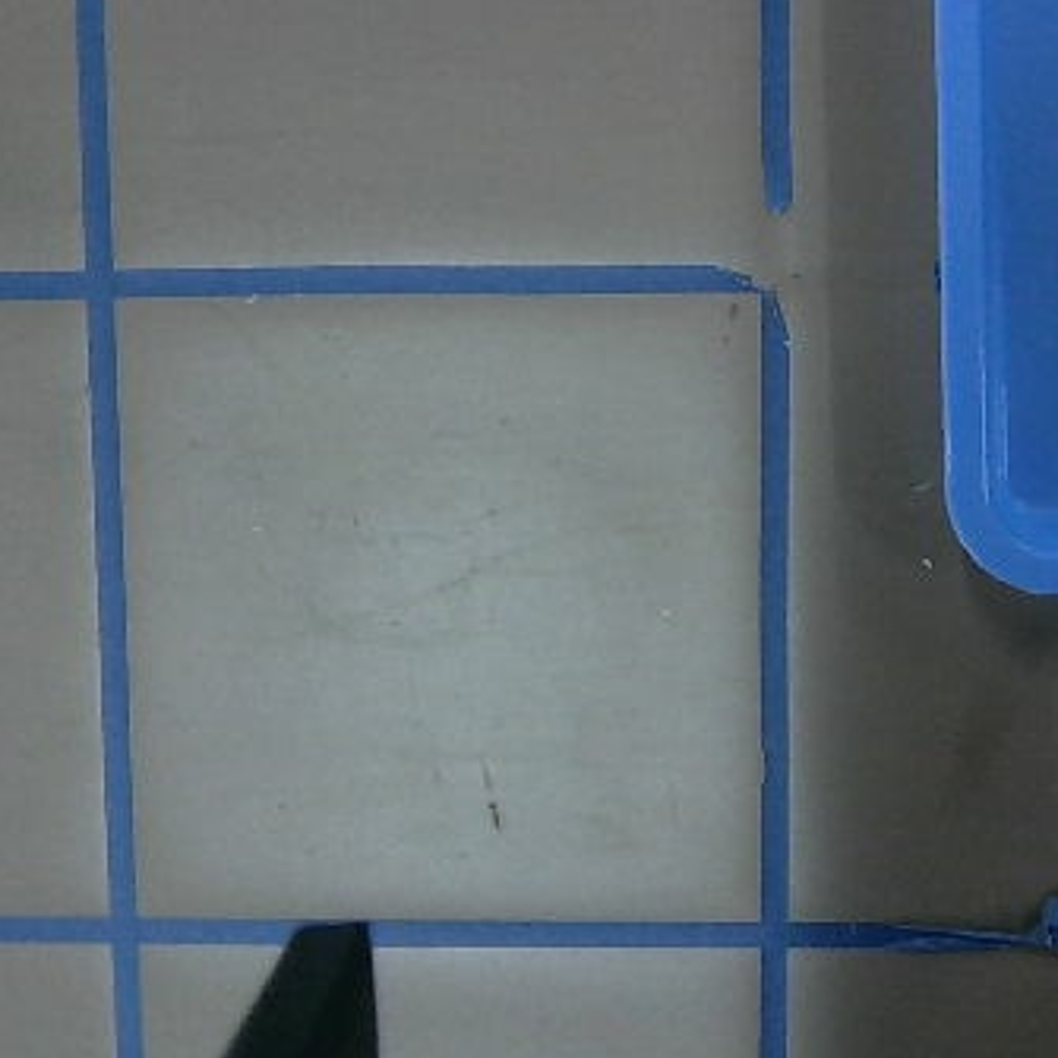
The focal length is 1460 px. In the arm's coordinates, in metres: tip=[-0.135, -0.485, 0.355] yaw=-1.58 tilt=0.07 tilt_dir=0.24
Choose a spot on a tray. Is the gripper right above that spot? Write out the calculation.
Tray: pixel (1024, 563)
Spot straight below the gripper: (778, 527)
Gap right in the picture: about 0.081 m
Gap up in the picture: about -0.010 m
Picture right, in the arm's axes = (cos(yaw), sin(yaw)) = (cos(-1.58), sin(-1.58)) = (-0.009, -1.000)
Picture up, in the arm's axes = (-sin(yaw), cos(yaw)) = (1.000, -0.009)
Move = gap right * picture right + gap up * picture up = 0.081 * (-0.009, -1.000) + (-0.010) * (1.000, -0.009) = (-0.011, -0.081) m
Goal = tip + move = (-0.135, -0.485) + (-0.011, -0.081) = (-0.146, -0.566) m
Length of the move = sqrt((-0.011)^2 + (-0.081)^2) = 0.082 m
Lined up (within 0.02 m)? 0.082 >= 0.02, so no
